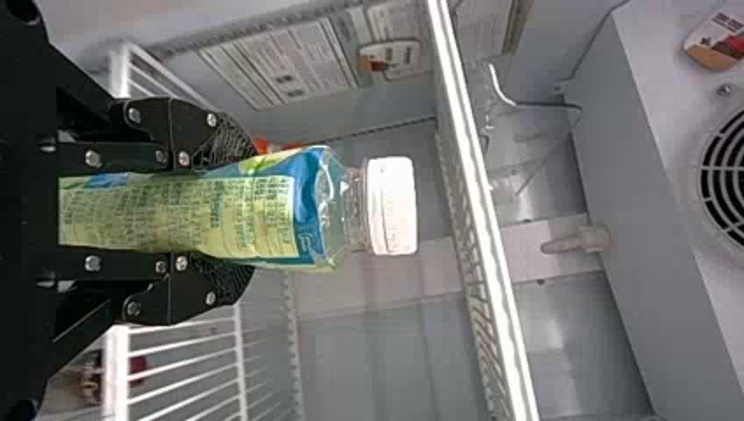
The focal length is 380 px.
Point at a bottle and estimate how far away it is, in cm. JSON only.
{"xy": [285, 209], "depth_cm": 13.7}
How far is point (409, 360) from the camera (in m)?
0.578
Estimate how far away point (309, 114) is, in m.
0.547
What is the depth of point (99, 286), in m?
0.116
